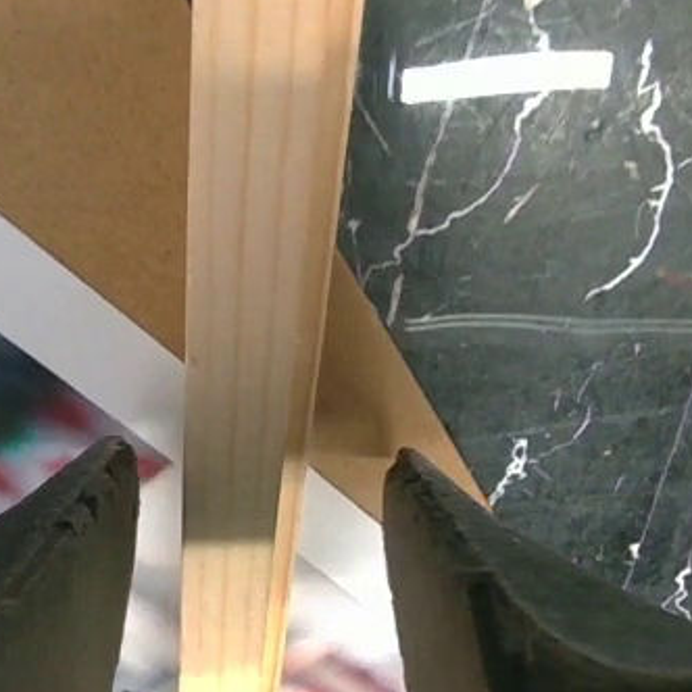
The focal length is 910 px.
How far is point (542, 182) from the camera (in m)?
0.13
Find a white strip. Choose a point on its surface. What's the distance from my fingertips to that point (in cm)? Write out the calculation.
Where the fingertips would meet: pixel (257, 460), depth ≈ 14.9 cm
White strip: pixel (530, 71), depth ≈ 12.1 cm
Ahead = object depth - fingertip depth = 12.1 - 14.9 = -2.8 cm
Right of the fingertips ≈ 3.7 cm
Down from the fingertips ≈ -5.6 cm
Straight-line distance = √(ahead² + right² + down²) = √((-2.8)² + 3.7² + (-5.6)²) = 7.3 cm
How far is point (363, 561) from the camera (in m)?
0.17
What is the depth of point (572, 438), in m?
0.16
